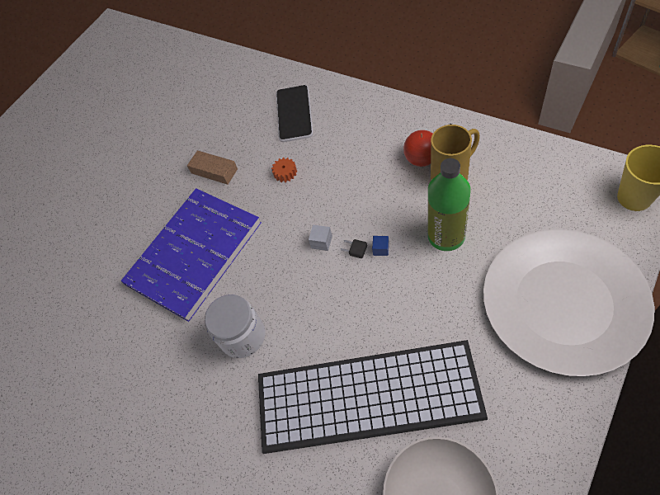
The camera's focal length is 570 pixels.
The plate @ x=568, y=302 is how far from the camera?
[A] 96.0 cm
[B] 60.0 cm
[A] 96.0 cm

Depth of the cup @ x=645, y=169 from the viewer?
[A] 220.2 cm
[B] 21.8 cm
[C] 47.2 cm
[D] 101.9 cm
[D] 101.9 cm

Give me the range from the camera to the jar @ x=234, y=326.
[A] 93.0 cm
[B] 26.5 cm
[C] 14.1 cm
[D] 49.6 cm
[A] 93.0 cm

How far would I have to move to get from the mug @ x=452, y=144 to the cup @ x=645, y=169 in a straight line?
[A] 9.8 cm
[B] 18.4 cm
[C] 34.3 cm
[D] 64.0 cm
[C] 34.3 cm

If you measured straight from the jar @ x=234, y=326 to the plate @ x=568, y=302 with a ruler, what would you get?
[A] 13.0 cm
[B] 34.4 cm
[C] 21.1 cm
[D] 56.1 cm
[D] 56.1 cm

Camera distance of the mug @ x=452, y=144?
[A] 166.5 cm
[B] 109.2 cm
[B] 109.2 cm

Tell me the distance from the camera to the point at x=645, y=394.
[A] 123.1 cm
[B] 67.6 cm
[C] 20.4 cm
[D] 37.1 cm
[A] 123.1 cm

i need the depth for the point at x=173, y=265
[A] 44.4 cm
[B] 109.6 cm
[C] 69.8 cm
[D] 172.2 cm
[B] 109.6 cm

